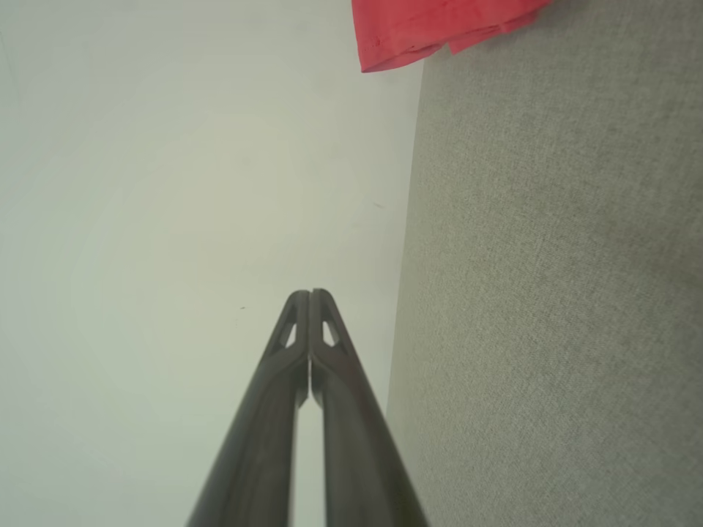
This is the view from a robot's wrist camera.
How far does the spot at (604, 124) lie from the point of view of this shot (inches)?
6
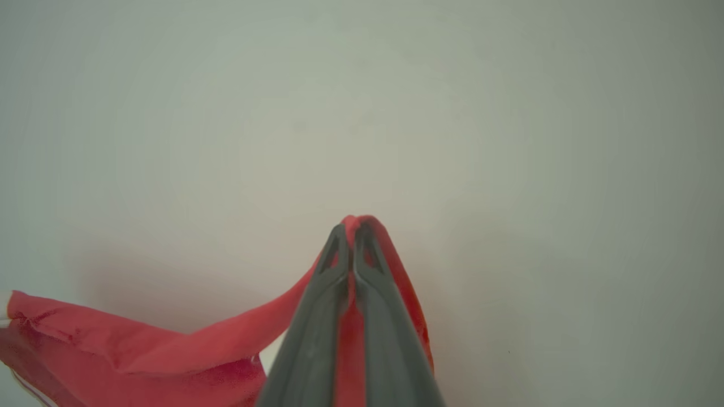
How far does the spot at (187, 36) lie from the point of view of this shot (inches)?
12
